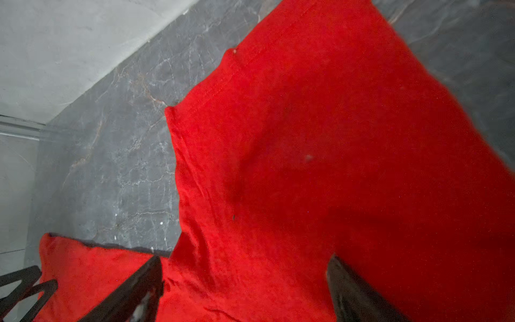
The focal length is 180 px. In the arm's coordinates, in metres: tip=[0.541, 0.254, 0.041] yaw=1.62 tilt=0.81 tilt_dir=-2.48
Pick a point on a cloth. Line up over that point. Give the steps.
Cloth: pixel (333, 154)
Where the gripper would land: (263, 251)
Error right in the picture ≈ 0.044 m
Error up in the picture ≈ 0.054 m
Picture right, in the arm's axes = (cos(yaw), sin(yaw)) = (cos(1.62), sin(1.62)) = (-0.049, 0.999)
Picture up, in the arm's axes = (-sin(yaw), cos(yaw)) = (-0.999, -0.049)
Move = error right × picture right + error up × picture up = 0.044 × (-0.049, 0.999) + 0.054 × (-0.999, -0.049) = (-0.056, 0.041) m
Goal = tip + move = (0.541, 0.254) + (-0.056, 0.041) = (0.485, 0.295) m
Length of the move = √((-0.056)² + 0.041²) = 0.069 m
Lined up to begin with (within 0.02 m)? 0.069 ≥ 0.02, so no
